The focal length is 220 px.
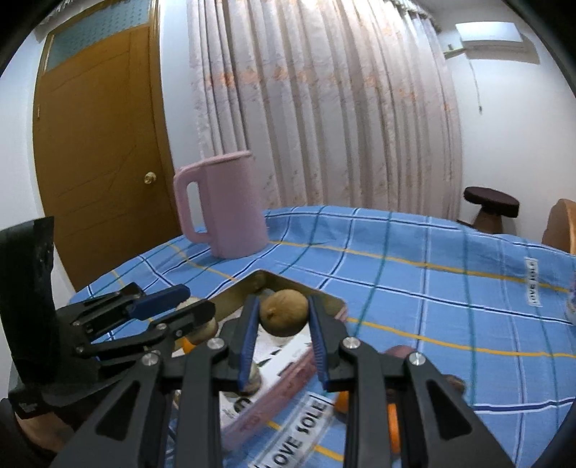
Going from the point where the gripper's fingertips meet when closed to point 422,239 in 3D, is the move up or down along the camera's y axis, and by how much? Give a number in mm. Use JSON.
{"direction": "up", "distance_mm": 49}

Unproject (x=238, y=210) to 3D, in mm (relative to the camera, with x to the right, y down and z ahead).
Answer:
(-86, -73, 434)

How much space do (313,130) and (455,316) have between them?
1145 millimetres

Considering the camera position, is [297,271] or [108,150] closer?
[297,271]

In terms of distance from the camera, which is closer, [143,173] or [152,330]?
[152,330]

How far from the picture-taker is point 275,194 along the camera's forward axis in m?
1.10

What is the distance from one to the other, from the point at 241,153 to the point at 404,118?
153.4 cm

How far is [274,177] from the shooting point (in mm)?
1066

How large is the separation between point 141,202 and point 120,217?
13.8cm

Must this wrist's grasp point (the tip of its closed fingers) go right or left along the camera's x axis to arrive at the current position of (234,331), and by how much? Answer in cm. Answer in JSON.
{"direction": "left", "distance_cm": 2.1}

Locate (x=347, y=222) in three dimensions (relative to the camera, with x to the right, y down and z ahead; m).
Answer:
(0.133, -0.048, 0.432)

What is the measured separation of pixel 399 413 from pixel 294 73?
1.33 meters

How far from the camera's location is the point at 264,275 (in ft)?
1.05

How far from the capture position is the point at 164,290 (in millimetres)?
168

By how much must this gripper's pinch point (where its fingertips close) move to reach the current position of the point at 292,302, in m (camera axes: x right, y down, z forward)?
(0.005, -0.008, -0.020)

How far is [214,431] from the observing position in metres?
0.04

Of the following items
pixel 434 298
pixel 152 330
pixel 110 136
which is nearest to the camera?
pixel 152 330

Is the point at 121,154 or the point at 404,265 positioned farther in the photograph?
the point at 121,154

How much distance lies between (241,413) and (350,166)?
135.9cm

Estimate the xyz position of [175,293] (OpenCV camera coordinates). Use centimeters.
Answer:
(-9.2, 4.1, 17.4)

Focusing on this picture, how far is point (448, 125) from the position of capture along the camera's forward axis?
1446 millimetres

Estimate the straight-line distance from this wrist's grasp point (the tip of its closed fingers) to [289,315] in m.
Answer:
0.02

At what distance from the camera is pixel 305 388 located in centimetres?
18.3

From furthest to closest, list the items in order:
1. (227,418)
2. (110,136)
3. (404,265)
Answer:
(110,136) > (404,265) > (227,418)

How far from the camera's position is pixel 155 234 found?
1.01 metres

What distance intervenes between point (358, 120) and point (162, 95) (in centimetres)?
114.3

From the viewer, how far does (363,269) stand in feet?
1.15
